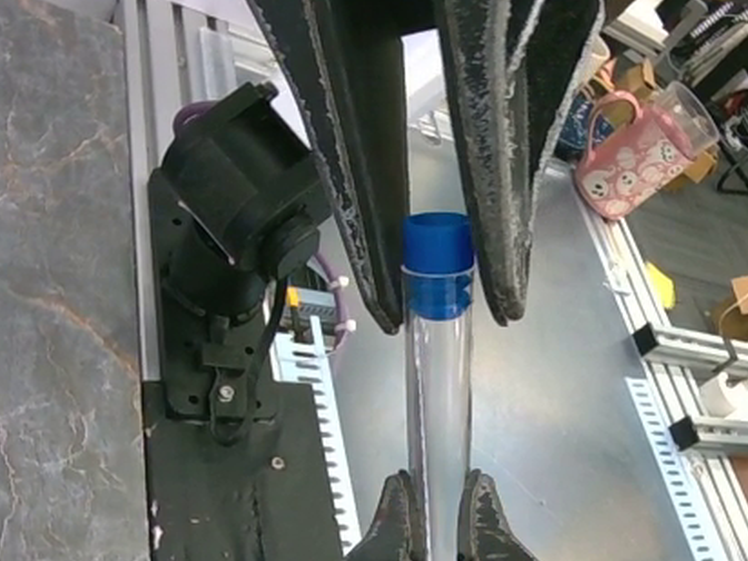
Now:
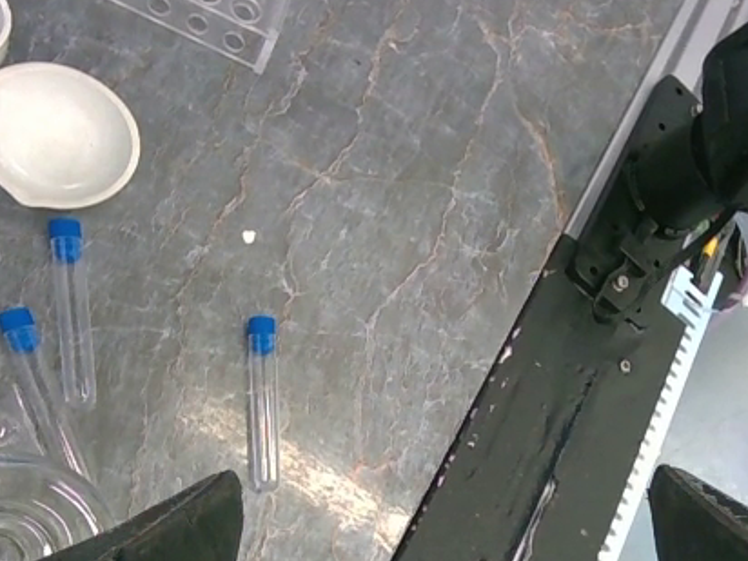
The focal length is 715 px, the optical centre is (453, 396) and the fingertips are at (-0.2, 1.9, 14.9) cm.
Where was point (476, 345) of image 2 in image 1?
[120, 550]
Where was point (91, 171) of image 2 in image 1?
out of view
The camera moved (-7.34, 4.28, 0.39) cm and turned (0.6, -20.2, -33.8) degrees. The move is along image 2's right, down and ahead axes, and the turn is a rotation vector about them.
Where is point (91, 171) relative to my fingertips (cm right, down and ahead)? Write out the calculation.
In image 1: out of view, so can't triangulate
Depth ≈ 31.4 cm
Right of the camera ≈ -16.1 cm
Down from the camera ≈ -10.0 cm
From the fingertips = (right, down, depth) - fingertips = (-16.1, -10.0, 31.4) - (-0.2, 1.9, 14.9) = (-15.9, -11.9, 16.5) cm
Between the fingers? no
